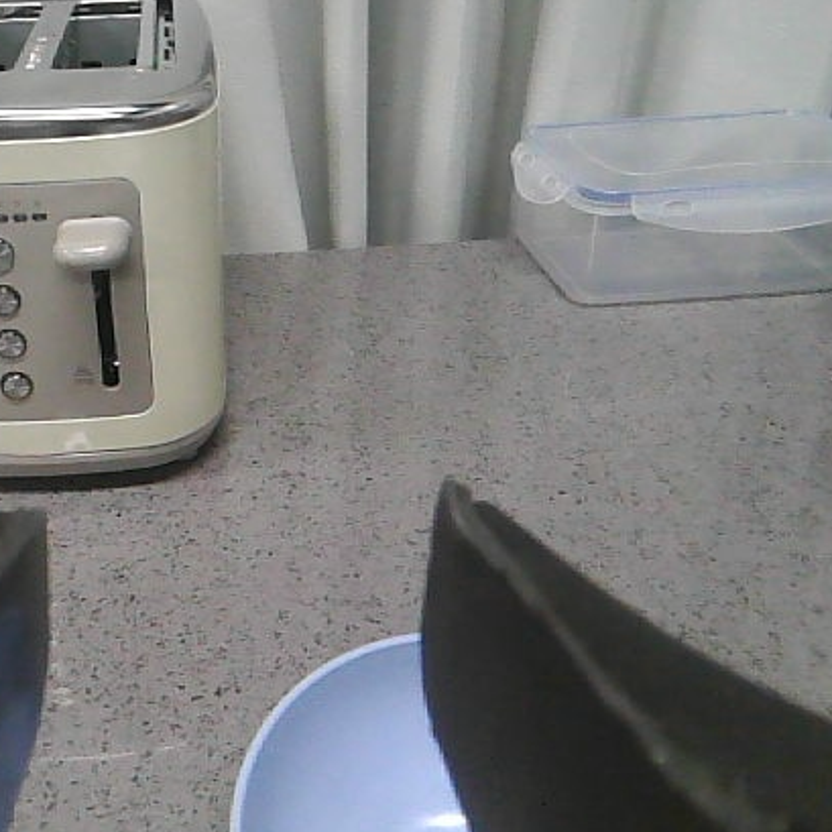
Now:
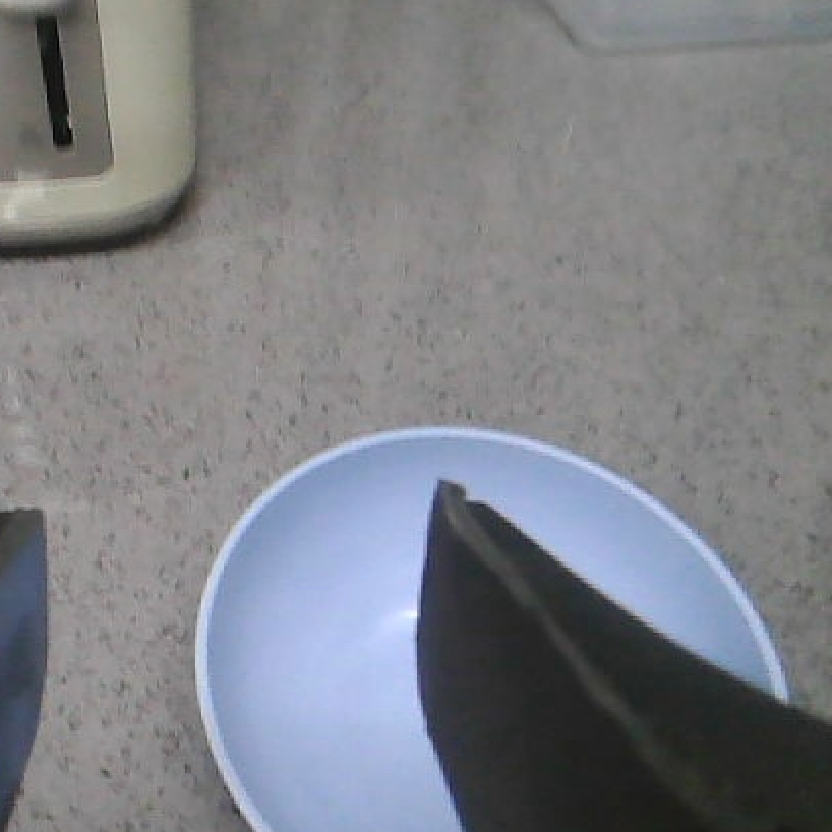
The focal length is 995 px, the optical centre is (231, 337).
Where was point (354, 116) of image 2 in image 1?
[369, 362]
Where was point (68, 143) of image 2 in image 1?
[115, 381]
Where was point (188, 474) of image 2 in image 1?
[220, 692]
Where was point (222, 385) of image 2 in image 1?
[252, 606]
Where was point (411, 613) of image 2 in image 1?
[435, 827]
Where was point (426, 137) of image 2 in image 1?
[434, 380]
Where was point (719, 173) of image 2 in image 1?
[704, 413]
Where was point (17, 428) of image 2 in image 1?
[61, 647]
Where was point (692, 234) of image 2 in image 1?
[683, 468]
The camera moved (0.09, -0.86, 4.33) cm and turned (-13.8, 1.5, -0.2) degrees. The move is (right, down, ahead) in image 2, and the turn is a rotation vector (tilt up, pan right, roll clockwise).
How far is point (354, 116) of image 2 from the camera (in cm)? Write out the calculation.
Match in image 1: (369, 362)
Lens distortion: small
Corrected for the turn = (369, 362) rotated by (13.8, -1.5, 0.2) degrees = (346, 120)
Disparity in x = 346 − 354 = -8 px, too small to triangulate
Depth by eye ≈ 49.5 cm
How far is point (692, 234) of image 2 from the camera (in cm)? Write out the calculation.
Match in image 1: (683, 468)
Lens distortion: small
Corrected for the turn = (683, 468) rotated by (13.8, -1.5, 0.2) degrees = (651, 229)
Disparity in x = 651 − 692 = -41 px
Pixels from centre = 651 − 231 = 420 px
Depth = (focal length × move right − pixels from centre × move ahead) ÷ disparity = (995 × 0.09 − 420 × 4.33) ÷ (-41) = (89.55 − 1818.6) ÷ (-41) = -1729.05 ÷ (-41) = 42.2 cm
